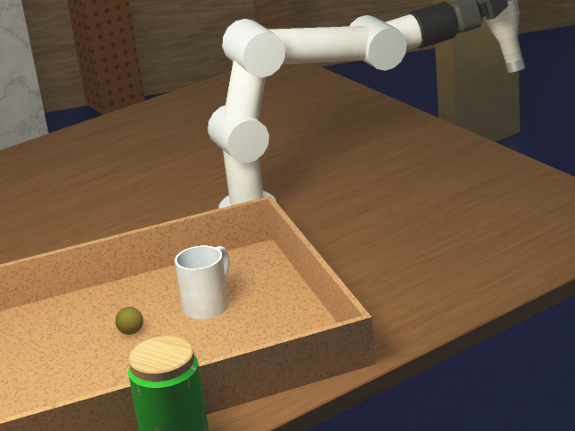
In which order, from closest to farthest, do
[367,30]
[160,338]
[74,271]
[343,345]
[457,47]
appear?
[160,338] < [343,345] < [74,271] < [367,30] < [457,47]

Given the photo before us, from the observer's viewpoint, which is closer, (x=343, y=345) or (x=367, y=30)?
(x=343, y=345)

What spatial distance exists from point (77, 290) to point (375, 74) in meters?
2.843

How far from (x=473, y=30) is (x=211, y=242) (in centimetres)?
204.5

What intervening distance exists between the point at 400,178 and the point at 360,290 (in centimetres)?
36.3

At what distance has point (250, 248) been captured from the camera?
2062 mm

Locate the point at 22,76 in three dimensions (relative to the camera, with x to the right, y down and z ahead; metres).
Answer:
(-0.757, -0.396, 3.748)

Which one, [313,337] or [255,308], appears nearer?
[313,337]

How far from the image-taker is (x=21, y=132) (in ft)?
12.490

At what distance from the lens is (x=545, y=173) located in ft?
7.191

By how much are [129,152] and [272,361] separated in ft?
2.782

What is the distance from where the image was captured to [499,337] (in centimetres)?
315.8

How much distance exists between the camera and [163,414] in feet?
5.134

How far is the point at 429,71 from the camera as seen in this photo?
183.94 inches

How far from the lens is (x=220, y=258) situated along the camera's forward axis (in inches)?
73.80

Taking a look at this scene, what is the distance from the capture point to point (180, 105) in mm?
2609

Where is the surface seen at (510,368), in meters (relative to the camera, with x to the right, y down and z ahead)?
(0.516, 0.354, 3.040)
